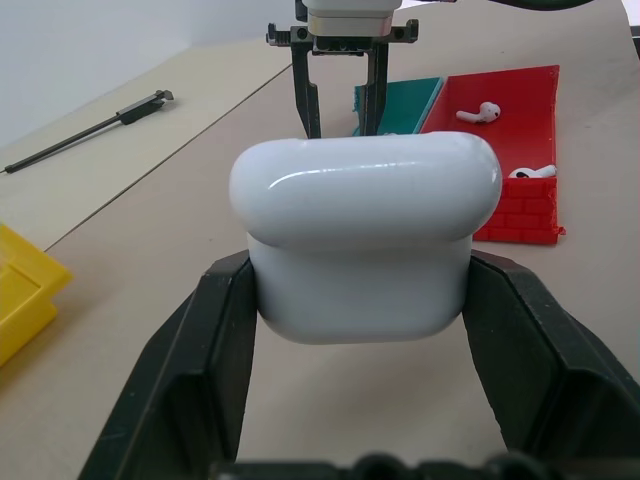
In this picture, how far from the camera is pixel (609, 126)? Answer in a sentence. Along the camera's viewing axis, pixel (609, 126) is 9.4 inches out.
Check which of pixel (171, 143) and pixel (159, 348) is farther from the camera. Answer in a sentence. Comparing pixel (159, 348) and pixel (171, 143), the more distant object is pixel (171, 143).
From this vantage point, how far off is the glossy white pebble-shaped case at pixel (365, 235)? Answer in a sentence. The glossy white pebble-shaped case at pixel (365, 235) sits 2.8 inches from the camera.
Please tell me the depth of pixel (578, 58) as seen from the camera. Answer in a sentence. Looking through the camera, pixel (578, 58) is about 13.2 inches away.
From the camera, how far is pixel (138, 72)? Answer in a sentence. The camera sees pixel (138, 72) at a depth of 29.8 inches.
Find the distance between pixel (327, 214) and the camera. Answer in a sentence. The camera is separated from pixel (327, 214) by 2.7 inches.
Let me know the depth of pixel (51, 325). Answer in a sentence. In this image, the depth of pixel (51, 325) is roughly 8.7 inches.
